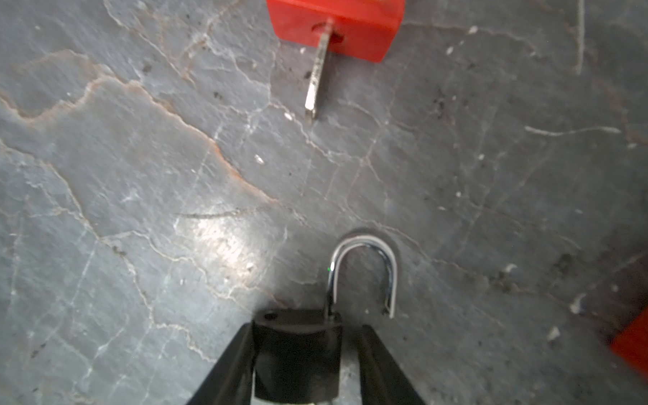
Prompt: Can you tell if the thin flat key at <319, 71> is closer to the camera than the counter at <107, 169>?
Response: yep

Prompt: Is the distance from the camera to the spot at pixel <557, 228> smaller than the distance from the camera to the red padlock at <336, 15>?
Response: nope

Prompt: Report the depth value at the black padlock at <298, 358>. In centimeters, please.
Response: The depth is 8.4 cm.

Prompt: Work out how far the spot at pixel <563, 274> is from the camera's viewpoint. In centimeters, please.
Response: The spot at pixel <563, 274> sits about 9.8 cm away.

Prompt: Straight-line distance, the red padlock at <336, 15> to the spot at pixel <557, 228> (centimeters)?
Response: About 10.4 cm apart.

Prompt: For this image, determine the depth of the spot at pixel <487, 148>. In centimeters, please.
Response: Its depth is about 9.2 cm.

